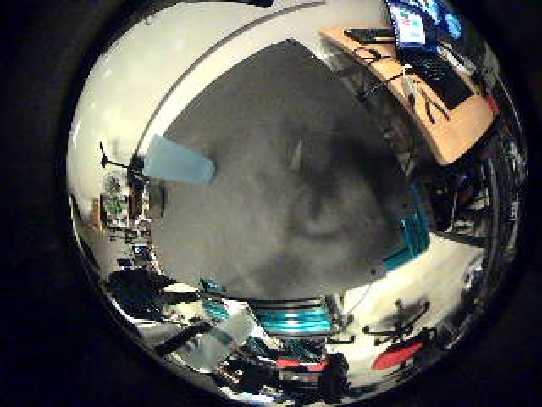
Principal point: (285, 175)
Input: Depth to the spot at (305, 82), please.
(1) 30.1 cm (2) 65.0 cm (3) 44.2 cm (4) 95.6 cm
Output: (1) 30.1 cm
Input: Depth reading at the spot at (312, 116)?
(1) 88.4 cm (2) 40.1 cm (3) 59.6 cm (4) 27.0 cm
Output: (4) 27.0 cm
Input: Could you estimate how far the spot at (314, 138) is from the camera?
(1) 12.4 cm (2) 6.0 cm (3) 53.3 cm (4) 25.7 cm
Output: (4) 25.7 cm
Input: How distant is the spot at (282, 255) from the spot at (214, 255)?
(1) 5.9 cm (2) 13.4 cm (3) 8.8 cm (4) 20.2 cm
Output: (4) 20.2 cm
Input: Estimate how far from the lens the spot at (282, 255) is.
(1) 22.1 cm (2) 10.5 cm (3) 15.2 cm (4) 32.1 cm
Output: (1) 22.1 cm
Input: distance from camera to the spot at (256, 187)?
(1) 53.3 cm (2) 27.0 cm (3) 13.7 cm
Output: (2) 27.0 cm
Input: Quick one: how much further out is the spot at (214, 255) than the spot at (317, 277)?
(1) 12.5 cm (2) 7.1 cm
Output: (2) 7.1 cm
